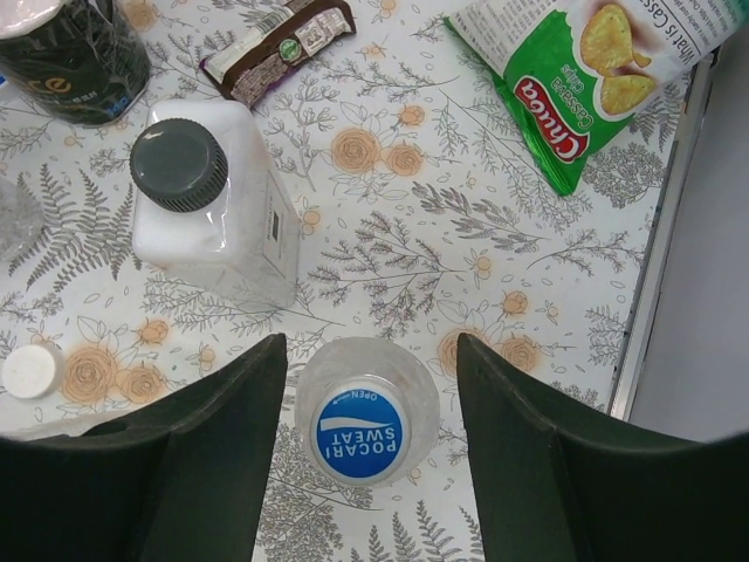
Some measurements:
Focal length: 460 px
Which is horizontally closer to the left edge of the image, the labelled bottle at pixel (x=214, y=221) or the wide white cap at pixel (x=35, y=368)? the wide white cap
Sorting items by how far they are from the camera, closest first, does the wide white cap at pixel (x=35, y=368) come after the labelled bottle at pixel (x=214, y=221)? yes
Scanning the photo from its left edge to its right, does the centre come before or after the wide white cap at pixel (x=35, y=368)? after
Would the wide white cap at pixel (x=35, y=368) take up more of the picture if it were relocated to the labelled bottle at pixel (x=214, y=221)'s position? yes
